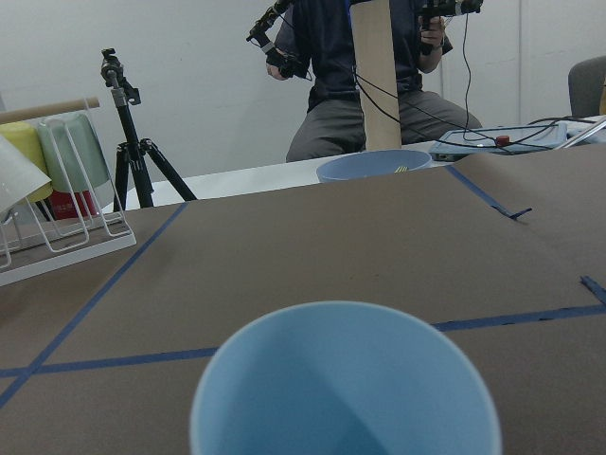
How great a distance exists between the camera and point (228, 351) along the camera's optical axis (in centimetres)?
17.7

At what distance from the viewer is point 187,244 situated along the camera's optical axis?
51.1 centimetres

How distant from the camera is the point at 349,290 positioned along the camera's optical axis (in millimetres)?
353

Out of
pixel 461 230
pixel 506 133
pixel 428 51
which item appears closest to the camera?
pixel 461 230

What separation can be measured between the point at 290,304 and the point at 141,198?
57.0 cm

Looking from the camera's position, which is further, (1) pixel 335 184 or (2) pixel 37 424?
(1) pixel 335 184

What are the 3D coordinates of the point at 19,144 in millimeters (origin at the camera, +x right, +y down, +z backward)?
(-319, -96, -493)

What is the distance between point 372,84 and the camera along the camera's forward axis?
1191mm

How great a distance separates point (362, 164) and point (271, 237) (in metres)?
0.40

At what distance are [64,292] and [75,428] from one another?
0.710 ft

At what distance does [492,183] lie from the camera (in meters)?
0.54

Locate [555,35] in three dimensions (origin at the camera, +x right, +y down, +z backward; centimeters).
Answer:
(135.1, -104.3, -235.1)

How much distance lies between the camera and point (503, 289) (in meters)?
0.32

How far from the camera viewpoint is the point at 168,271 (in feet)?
1.46

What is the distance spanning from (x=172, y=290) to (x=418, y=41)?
4.637ft

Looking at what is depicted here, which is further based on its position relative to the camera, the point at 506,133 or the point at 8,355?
the point at 506,133

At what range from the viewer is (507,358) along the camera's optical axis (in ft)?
0.83

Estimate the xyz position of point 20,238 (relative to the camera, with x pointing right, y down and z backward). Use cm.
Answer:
(-36.4, 1.1, -56.4)

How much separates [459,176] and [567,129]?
0.69 metres

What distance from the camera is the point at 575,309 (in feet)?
0.94

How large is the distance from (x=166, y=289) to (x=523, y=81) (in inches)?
101.86

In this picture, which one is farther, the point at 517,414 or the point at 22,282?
the point at 22,282

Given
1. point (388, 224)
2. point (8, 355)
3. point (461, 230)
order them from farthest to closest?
1. point (388, 224)
2. point (461, 230)
3. point (8, 355)
